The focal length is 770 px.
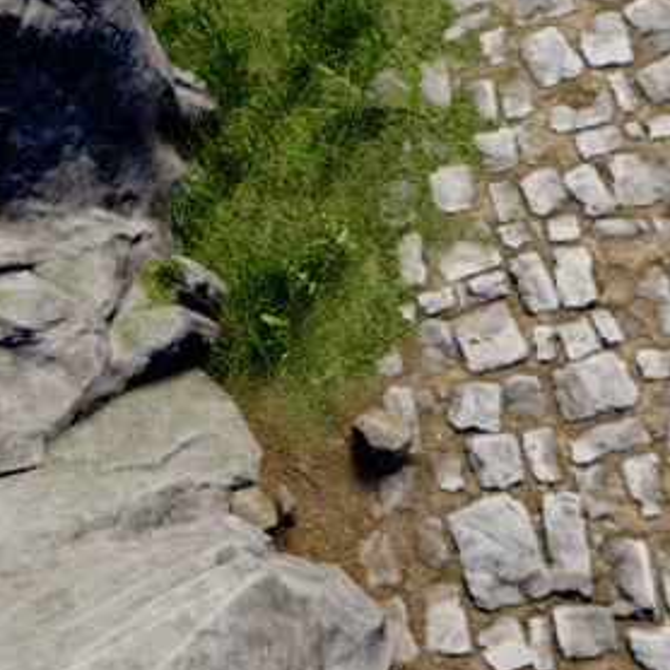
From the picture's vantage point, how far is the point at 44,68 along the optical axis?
151 inches

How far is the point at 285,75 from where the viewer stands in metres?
5.32

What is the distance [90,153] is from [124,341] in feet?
3.57

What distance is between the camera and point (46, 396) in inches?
149

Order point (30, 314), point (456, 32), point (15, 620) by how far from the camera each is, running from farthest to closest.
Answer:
1. point (456, 32)
2. point (30, 314)
3. point (15, 620)

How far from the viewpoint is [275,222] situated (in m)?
4.87

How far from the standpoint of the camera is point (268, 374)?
456cm

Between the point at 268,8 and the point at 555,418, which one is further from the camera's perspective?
the point at 268,8

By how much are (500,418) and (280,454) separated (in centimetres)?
122

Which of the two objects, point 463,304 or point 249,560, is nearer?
point 249,560

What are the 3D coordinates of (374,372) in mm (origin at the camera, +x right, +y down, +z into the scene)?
(212, 181, 4509)

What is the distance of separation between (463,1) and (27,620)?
4.49m

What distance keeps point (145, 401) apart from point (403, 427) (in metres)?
1.42

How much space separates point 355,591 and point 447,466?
0.94m

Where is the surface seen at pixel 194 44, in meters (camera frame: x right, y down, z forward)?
(-1.12, -2.30, 5.74)

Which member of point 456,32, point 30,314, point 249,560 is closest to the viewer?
point 249,560

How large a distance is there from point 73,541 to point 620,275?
123 inches

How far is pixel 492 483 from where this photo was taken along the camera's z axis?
169 inches

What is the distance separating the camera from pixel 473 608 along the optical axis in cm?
420

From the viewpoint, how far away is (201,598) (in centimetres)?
275

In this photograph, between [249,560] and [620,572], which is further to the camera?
[620,572]

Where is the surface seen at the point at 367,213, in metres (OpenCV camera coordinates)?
(0.19, -0.79, 4.79)

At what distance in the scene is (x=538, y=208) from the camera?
458 centimetres
